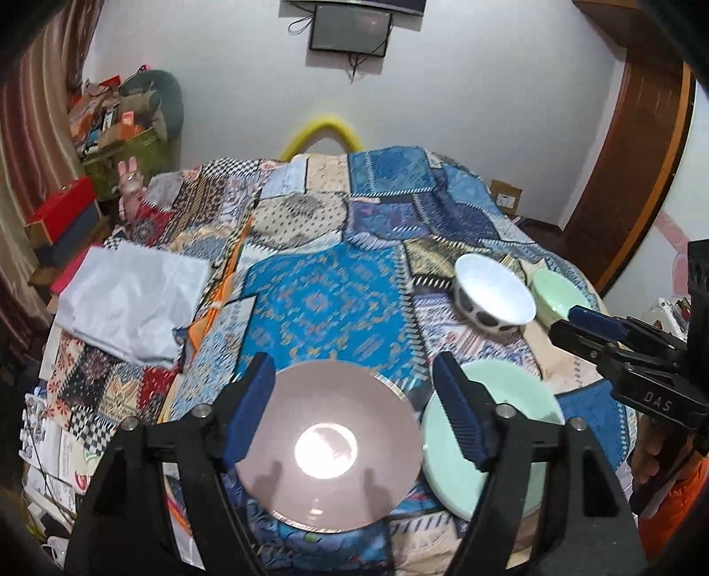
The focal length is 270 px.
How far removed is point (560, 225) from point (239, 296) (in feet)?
8.517

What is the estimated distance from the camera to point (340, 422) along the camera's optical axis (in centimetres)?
23.0

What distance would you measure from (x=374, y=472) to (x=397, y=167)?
784 millimetres

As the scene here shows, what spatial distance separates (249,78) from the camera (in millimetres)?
1061

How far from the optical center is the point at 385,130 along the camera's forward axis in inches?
54.36

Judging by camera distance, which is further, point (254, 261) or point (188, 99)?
point (188, 99)

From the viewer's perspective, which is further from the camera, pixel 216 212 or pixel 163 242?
pixel 216 212

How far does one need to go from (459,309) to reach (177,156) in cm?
177.4

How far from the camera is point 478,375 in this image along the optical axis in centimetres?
27.1

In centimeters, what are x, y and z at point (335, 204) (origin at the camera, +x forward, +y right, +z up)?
(65.7, -5.1, 20.5)

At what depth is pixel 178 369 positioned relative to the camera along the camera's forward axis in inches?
13.25

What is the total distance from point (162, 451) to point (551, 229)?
2.706m

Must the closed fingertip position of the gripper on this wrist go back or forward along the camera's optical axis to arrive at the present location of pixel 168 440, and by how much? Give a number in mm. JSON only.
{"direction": "back", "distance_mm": 72}

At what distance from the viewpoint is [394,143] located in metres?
1.443

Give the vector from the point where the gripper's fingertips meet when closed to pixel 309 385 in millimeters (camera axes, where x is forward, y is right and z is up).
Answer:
(104, -41, -55)

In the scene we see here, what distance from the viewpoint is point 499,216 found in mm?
720

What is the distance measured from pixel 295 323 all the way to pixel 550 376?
14.03 inches

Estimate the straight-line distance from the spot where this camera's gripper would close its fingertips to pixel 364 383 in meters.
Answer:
0.122

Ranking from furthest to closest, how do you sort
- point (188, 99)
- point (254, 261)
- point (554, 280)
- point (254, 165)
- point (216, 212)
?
1. point (188, 99)
2. point (254, 165)
3. point (216, 212)
4. point (254, 261)
5. point (554, 280)

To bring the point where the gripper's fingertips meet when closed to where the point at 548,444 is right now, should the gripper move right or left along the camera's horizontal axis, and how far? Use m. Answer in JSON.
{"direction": "right", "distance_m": 0.058}

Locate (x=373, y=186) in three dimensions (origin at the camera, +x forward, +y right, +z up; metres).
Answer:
(0.760, 0.053, 0.292)

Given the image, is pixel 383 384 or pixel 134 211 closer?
pixel 383 384

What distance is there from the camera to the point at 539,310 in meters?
0.363

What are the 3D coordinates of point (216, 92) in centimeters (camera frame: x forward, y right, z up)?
(107.6, -76.7, 107.1)

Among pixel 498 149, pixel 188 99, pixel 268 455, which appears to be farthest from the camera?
pixel 498 149

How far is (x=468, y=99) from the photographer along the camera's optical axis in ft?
4.035

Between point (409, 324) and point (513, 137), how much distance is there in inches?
69.72
